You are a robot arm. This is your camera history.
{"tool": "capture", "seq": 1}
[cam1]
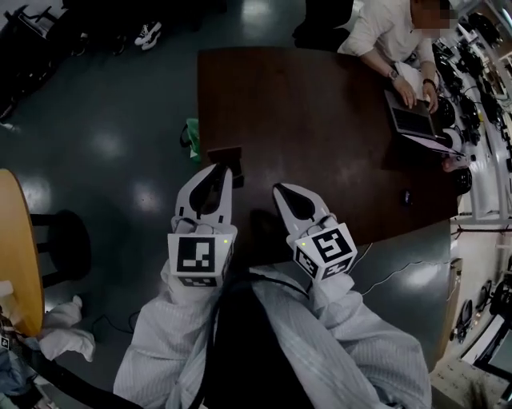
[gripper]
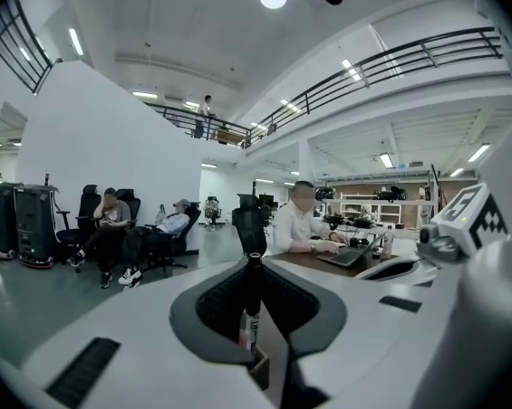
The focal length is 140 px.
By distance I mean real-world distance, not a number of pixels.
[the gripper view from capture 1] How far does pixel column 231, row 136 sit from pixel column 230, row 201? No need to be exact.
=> 2.4 m
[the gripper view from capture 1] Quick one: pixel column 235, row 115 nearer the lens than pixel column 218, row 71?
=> no
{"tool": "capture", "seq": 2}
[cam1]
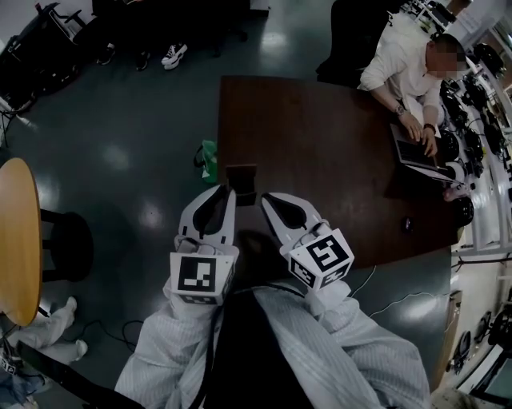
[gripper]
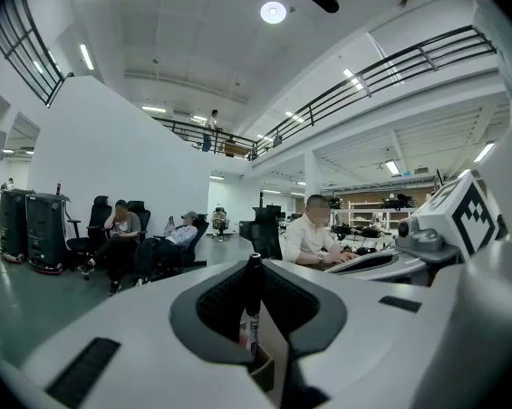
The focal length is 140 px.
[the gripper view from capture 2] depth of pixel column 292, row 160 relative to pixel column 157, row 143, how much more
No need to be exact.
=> 1.1 m
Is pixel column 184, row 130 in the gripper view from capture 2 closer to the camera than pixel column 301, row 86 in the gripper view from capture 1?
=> yes
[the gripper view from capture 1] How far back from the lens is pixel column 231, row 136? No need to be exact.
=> 4.0 m
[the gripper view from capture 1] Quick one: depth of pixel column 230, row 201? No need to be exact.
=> 5.2 m
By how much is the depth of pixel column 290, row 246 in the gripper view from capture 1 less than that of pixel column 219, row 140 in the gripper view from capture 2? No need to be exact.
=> 3.3 m
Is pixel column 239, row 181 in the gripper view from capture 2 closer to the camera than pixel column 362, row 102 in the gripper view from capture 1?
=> no
